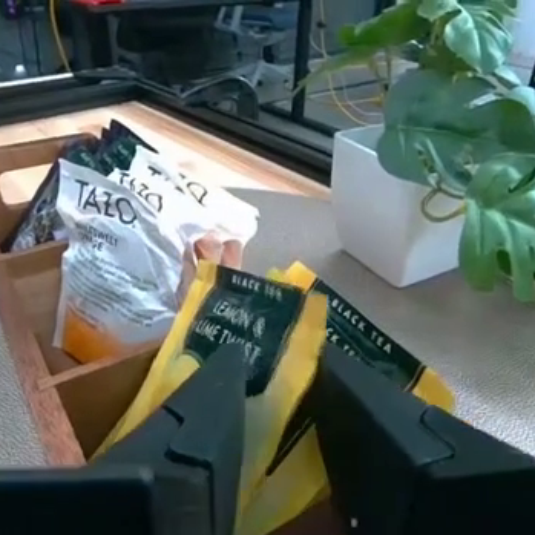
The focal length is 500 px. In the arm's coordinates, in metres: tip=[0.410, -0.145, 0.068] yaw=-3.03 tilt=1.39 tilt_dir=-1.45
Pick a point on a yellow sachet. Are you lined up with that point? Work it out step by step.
Yellow sachet: at (278, 413)
Where the gripper would land if lowered straight down: (284, 362)
Error right in the image: about -0.003 m
Error up in the image: about -0.014 m
Image right, in the arm's axes = (cos(yaw), sin(yaw)) = (cos(-3.03), sin(-3.03)) = (-0.994, -0.111)
Image up, in the arm's axes = (-sin(yaw), cos(yaw)) = (0.111, -0.994)
Move = error right * image right + error up * image up = -0.003 * (-0.994, -0.111) + (-0.014) * (0.111, -0.994) = (0.001, 0.014) m
Target = tip + move = (0.410, -0.145) + (0.001, 0.014) = (0.411, -0.131) m
Distance to move = sqrt(0.001^2 + 0.014^2) = 0.014 m
Lined up (within 0.02 m)? 0.014 < 0.02, so yes
